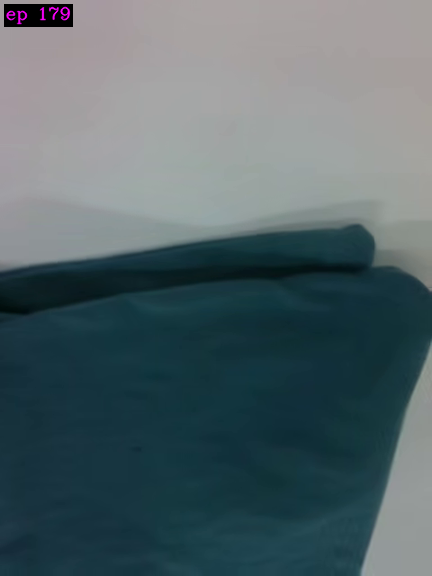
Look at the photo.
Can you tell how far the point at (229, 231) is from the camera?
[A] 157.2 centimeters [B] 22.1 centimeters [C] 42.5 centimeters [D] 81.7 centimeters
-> B
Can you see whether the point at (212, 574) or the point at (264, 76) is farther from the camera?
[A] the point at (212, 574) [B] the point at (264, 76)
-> A
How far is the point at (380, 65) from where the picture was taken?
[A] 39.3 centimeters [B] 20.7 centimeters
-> B
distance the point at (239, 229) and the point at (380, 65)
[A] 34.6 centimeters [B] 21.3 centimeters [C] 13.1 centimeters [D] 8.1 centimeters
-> D
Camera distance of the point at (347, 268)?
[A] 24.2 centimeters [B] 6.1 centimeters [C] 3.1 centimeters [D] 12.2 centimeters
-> A
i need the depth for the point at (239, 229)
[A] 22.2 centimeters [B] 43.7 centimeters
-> A
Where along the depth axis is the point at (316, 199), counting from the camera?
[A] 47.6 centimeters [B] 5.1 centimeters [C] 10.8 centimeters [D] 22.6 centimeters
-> D
